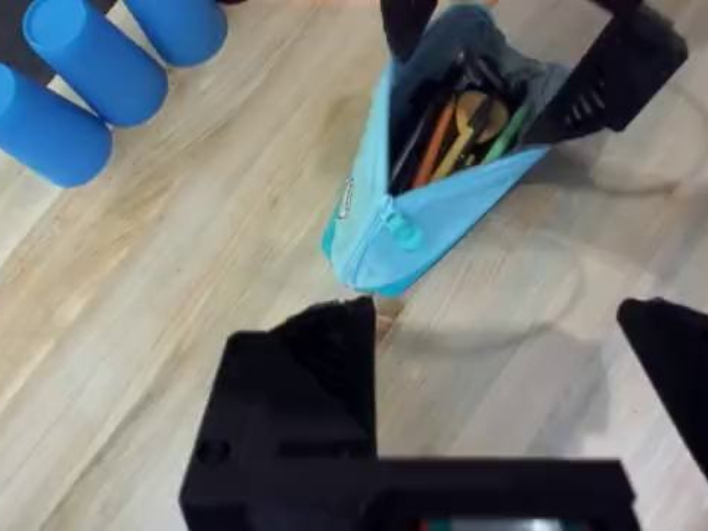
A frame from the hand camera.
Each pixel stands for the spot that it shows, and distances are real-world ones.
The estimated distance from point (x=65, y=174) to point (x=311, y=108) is nine inches.
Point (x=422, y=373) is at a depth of seventeen inches.
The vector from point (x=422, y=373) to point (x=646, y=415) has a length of seven inches.
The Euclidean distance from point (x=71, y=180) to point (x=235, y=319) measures eight inches.
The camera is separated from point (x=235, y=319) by eighteen inches.
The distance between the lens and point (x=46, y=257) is nineteen inches.
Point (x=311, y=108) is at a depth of nineteen inches.
